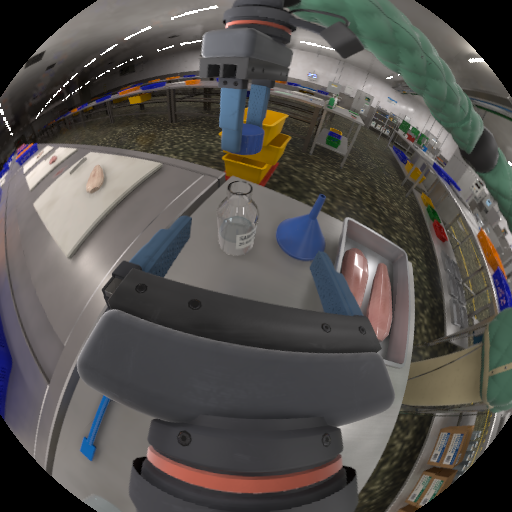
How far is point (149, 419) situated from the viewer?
16.7 cm

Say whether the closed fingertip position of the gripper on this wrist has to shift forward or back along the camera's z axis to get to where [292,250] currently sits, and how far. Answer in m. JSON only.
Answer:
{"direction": "forward", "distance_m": 0.204}

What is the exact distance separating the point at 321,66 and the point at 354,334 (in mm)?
10097

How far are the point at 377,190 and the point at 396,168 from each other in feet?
7.860

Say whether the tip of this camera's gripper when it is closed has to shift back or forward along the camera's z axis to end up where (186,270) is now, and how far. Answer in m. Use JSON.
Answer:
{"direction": "forward", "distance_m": 0.166}

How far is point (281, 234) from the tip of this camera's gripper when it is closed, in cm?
22.8

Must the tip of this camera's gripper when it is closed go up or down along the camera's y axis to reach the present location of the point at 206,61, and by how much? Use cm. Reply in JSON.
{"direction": "up", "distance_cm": 14.7}

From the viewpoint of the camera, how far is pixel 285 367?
4.6cm

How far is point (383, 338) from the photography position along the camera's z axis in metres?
0.271

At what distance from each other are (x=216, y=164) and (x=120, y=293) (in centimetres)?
228.6

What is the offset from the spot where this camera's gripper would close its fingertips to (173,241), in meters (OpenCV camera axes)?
(-0.052, 0.001, -0.045)

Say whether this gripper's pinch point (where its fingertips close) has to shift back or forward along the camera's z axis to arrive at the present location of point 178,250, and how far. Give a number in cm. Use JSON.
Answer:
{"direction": "back", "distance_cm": 3.0}

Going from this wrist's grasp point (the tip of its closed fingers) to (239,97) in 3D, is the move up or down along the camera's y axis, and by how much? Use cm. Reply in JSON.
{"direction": "up", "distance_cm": 13.1}

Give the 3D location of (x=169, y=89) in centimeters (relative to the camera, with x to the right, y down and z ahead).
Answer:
(-171.8, -330.7, 221.5)

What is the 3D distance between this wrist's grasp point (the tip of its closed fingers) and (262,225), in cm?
25.4

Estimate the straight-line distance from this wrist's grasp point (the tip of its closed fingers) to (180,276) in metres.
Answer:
0.214

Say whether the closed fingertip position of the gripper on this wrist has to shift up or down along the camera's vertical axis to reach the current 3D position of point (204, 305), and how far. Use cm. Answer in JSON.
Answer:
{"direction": "down", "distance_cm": 2.7}

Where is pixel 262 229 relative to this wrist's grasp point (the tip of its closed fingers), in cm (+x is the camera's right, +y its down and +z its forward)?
(1.5, -4.7, 24.1)

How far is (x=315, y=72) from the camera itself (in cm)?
490.8

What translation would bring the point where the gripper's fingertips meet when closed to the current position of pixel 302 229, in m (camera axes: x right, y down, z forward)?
(0.091, -0.041, 0.187)
